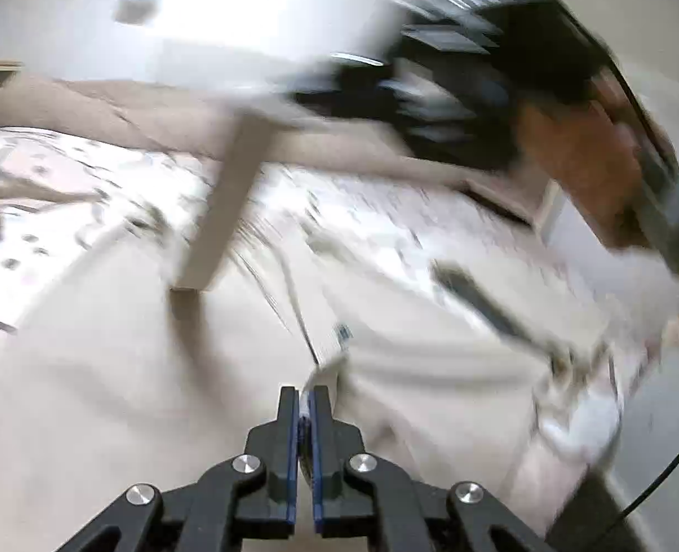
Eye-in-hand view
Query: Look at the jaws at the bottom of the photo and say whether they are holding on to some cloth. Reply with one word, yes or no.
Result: Yes
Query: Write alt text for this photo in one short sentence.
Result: A gripper pinches pale cloth on a patterned bed while another dark device blurs past at the upper right.
Query: distance from the surface at [255, 487] to the surface at [52, 311]?
Result: Roughly 32.8 cm.
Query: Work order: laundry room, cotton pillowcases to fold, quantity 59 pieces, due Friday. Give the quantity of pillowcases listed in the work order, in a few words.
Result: 59 pieces
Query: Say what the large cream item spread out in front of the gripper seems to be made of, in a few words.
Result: Soft fabric
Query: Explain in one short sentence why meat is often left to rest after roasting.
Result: Resting helps the meat keep more of its juices when it is cut.
